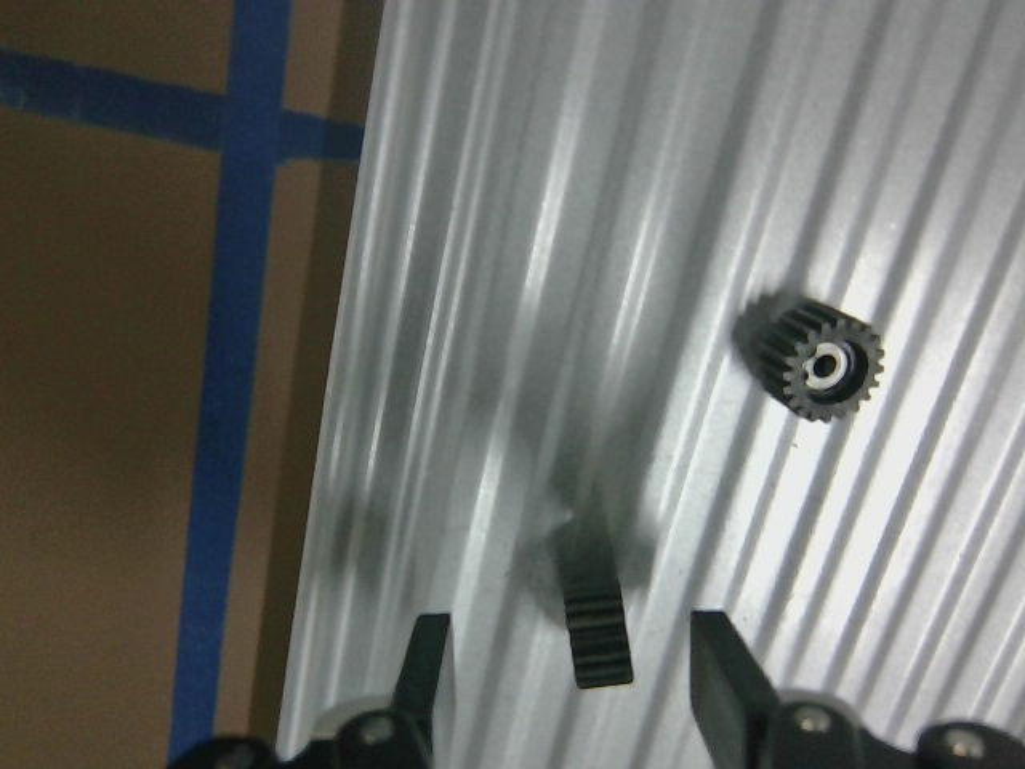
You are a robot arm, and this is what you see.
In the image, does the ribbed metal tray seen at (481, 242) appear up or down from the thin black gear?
up
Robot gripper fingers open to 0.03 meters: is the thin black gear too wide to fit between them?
no
